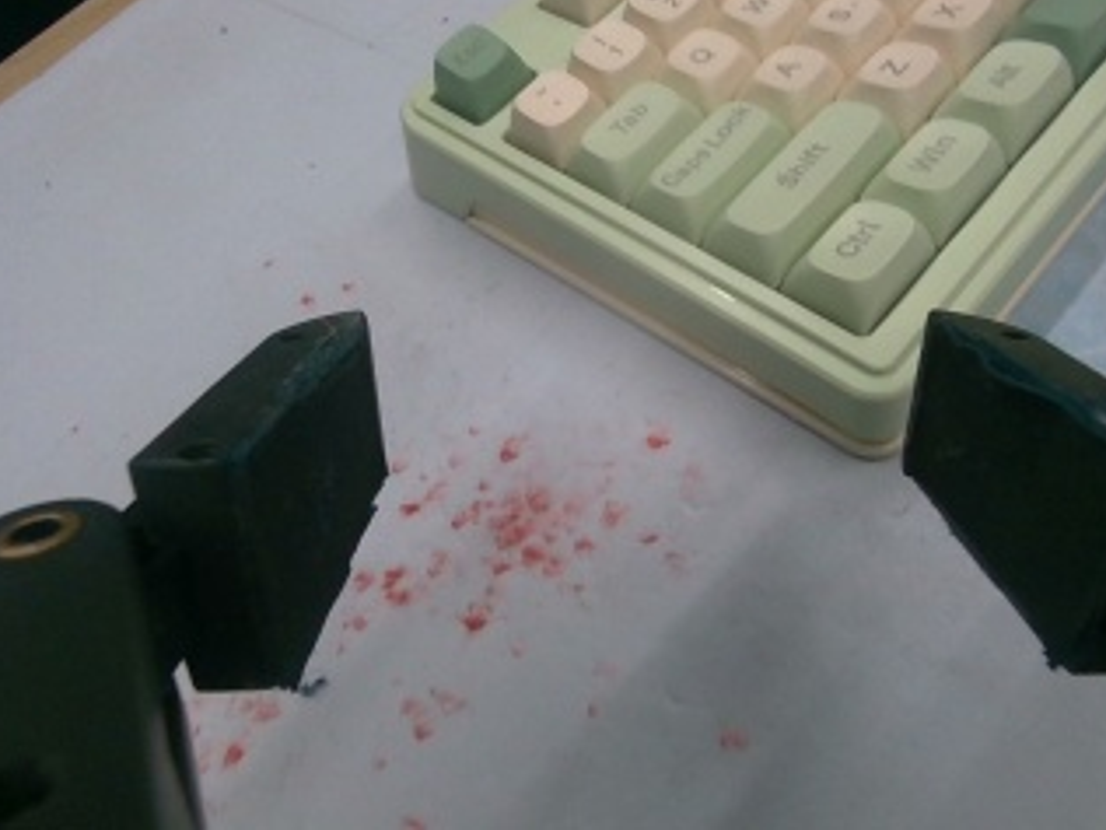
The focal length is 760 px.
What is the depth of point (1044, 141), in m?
0.14
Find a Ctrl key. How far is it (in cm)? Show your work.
Position in the image: (484, 71)
Edges: (442, 106), (507, 42)
Span in pixels = sqrt((507 - 442)^2 + (106 - 42)^2) = 91 px
True span ≈ 2.1 cm
Depth = focal length * true span / span in pixels = 760 * 2.1 / 91 = 17.5 cm
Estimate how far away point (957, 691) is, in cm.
11.9
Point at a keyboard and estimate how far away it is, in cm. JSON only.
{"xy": [799, 166], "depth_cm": 14.3}
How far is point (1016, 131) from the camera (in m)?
0.14
